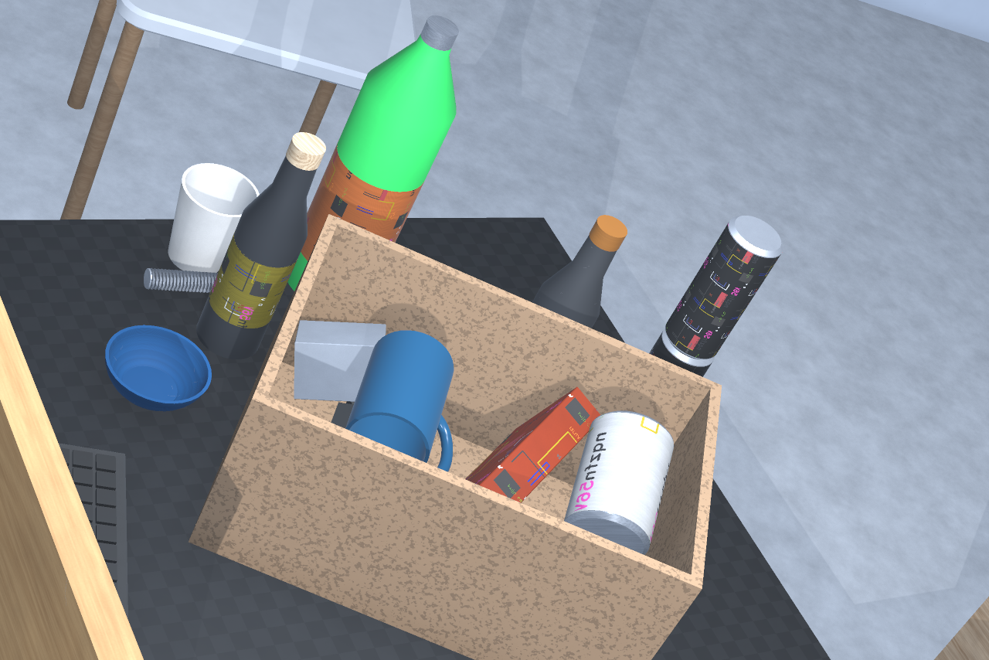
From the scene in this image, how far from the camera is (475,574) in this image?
1.507 metres

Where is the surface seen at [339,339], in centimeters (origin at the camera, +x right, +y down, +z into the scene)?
(-13.5, 0.8, 165.0)

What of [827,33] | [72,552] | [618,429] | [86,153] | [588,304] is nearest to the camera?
[72,552]

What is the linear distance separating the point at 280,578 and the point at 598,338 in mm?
351

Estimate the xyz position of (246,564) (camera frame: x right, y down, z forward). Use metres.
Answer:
(-0.202, 0.191, 1.541)

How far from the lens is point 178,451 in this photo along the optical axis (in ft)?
5.265

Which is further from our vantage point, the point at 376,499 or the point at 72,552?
the point at 376,499

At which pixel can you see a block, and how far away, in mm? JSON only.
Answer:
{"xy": [332, 358], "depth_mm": 1647}

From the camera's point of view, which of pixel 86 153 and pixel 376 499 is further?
pixel 86 153

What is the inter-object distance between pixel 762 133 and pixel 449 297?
2408mm

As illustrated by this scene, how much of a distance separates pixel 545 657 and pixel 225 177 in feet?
1.822

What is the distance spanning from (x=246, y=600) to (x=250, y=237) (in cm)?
31.8

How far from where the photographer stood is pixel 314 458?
1.460 metres

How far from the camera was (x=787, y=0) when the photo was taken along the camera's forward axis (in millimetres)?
4482

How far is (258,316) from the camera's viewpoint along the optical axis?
5.530ft

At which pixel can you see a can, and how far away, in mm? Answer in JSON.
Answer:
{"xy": [723, 287], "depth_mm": 1643}

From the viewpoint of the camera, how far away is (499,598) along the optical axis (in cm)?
151.9

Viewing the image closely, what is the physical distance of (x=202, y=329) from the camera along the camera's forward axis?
1.711 metres

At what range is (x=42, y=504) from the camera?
87.0cm
